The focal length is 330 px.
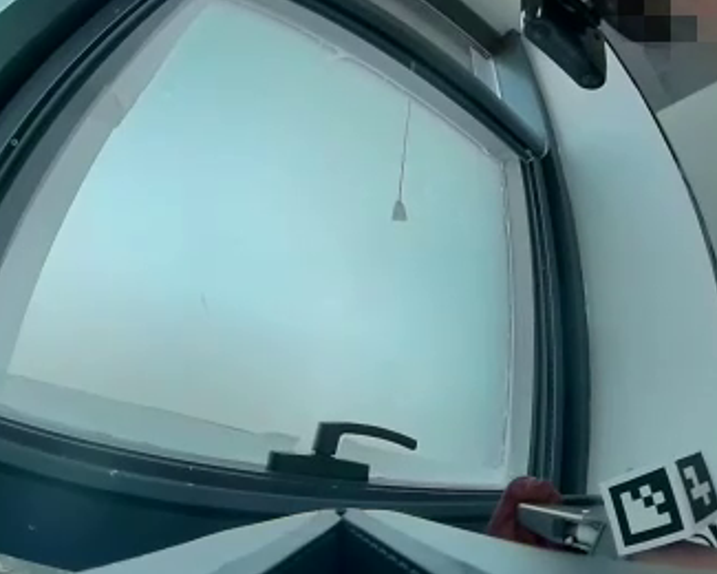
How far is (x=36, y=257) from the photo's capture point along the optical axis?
0.851 ft

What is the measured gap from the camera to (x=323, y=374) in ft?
1.270

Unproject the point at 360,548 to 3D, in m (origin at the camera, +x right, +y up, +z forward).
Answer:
(0.002, -0.077, 0.080)

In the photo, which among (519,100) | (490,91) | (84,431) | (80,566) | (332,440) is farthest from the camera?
(519,100)

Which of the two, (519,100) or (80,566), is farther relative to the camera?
(519,100)

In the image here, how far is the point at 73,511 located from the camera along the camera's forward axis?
16.2 centimetres

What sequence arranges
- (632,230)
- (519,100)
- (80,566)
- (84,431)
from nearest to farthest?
(80,566) < (84,431) < (632,230) < (519,100)

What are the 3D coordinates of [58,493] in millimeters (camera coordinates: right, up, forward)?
(-225, -144, 161)

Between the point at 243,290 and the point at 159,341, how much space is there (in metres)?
0.109

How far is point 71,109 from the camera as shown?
29.0cm

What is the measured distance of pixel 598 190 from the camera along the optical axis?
673 millimetres

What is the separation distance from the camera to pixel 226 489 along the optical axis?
0.230 metres

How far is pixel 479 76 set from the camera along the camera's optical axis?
3.438 ft

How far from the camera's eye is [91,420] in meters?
0.241

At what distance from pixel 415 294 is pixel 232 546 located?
0.463 meters

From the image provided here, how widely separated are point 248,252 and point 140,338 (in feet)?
0.518

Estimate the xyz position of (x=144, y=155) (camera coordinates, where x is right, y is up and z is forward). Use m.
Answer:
(-0.252, 0.169, 0.357)

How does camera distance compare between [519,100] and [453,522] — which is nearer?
[453,522]

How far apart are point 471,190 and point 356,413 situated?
1.729ft

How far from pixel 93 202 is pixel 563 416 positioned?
2.446 feet

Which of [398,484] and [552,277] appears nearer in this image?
[398,484]

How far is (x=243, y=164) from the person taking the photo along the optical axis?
42.5 cm

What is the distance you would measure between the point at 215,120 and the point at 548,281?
0.624 metres
